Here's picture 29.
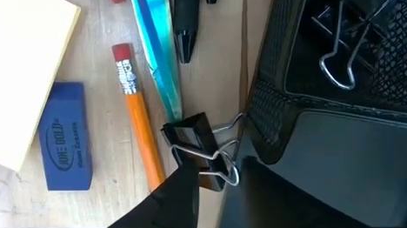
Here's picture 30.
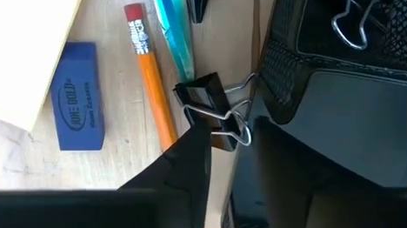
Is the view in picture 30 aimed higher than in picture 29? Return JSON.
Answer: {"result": "no"}
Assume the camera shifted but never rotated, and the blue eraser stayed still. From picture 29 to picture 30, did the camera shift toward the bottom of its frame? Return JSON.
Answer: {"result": "yes"}
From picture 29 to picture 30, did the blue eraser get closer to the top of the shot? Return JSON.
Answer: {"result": "yes"}
